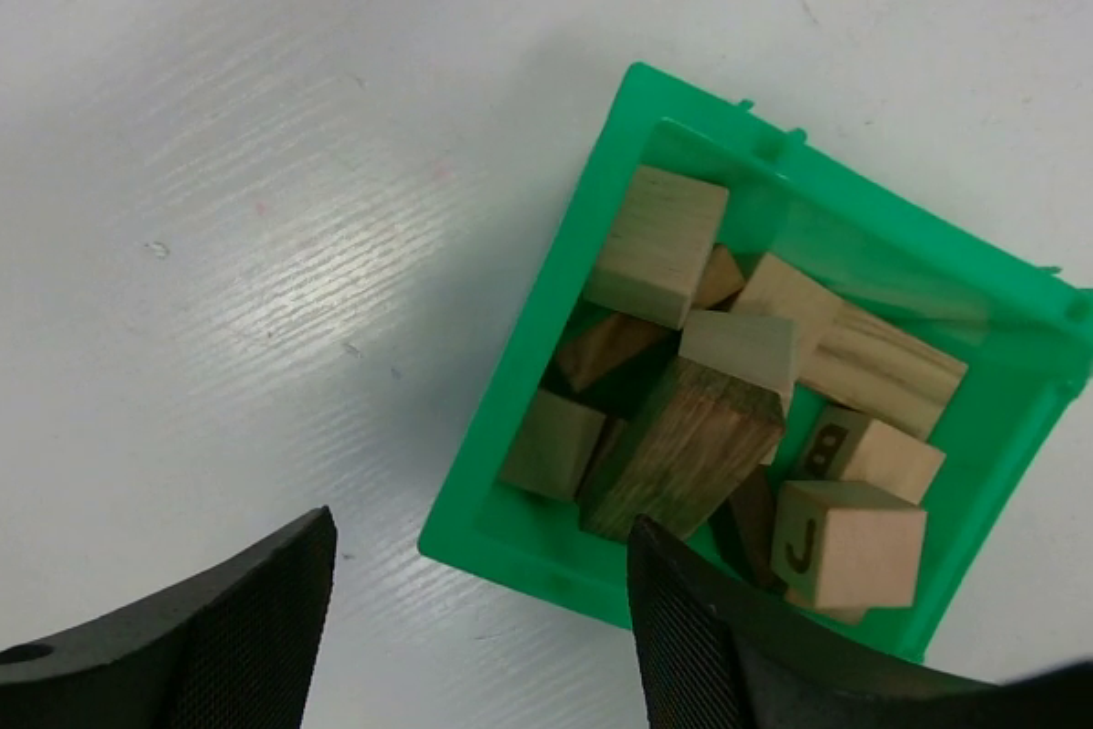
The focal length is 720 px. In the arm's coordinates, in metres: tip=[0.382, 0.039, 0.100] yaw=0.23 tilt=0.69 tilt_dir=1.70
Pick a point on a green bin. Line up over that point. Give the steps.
Green bin: pixel (472, 539)
Where the gripper would land: (474, 502)
Gap right in the image ≈ -0.001 m
Gap up in the image ≈ -0.009 m
Image right, in the arm's axes = (cos(yaw), sin(yaw)) = (cos(0.23), sin(0.23)) = (0.974, 0.228)
Image up, in the arm's axes = (-sin(yaw), cos(yaw)) = (-0.228, 0.974)
Move = gap right × image right + gap up × image up = -0.001 × (0.974, 0.228) + (-0.009) × (-0.228, 0.974) = (0.001, -0.009) m
New position = tip + move = (0.382, 0.039) + (0.001, -0.009) = (0.383, 0.030) m
Distance to move = √(0.001² + (-0.009)²) = 0.009 m
Already lined up (within 0.02 m)? 0.009 < 0.02, so yes
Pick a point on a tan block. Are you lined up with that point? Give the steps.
Tan block: pixel (847, 545)
Where the gripper would land: (474, 502)
Gap right in the image ≈ 0.103 m
Gap up in the image ≈ -0.019 m
Image right, in the arm's axes = (cos(yaw), sin(yaw)) = (cos(0.23), sin(0.23)) = (0.974, 0.228)
Image up, in the arm's axes = (-sin(yaw), cos(yaw)) = (-0.228, 0.974)
Move = gap right × image right + gap up × image up = 0.103 × (0.974, 0.228) + (-0.019) × (-0.228, 0.974) = (0.105, 0.005) m
New position = tip + move = (0.382, 0.039) + (0.105, 0.005) = (0.487, 0.044) m
Distance to move = √(0.105² + 0.005²) = 0.105 m
Lined up (within 0.02 m)? 0.105 ≥ 0.02, so no
